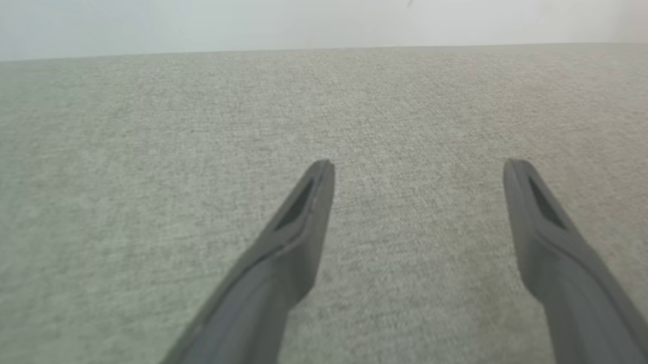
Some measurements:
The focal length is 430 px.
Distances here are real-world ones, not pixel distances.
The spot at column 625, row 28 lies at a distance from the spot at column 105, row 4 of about 64.4 cm.
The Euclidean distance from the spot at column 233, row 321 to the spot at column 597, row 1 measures 63.3 cm.
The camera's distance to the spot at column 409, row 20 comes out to 47.1 cm.
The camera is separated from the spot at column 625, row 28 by 52.7 cm.
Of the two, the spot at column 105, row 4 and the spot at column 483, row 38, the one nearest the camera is the spot at column 105, row 4.
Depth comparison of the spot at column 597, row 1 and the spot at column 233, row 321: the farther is the spot at column 597, row 1.
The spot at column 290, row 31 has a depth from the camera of 45.5 cm.
